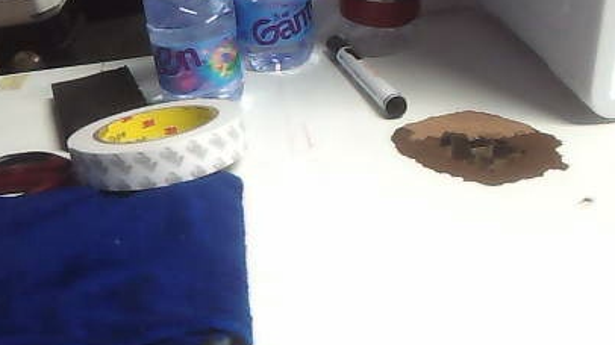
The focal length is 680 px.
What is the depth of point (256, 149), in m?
0.477
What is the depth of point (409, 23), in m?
0.577
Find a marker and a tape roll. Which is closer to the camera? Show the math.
Marker: pixel (393, 103), depth ≈ 48.3 cm
Tape roll: pixel (150, 147), depth ≈ 40.7 cm
Compare the depths: 40.7 < 48.3
Closer to the camera: tape roll
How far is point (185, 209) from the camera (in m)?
0.385
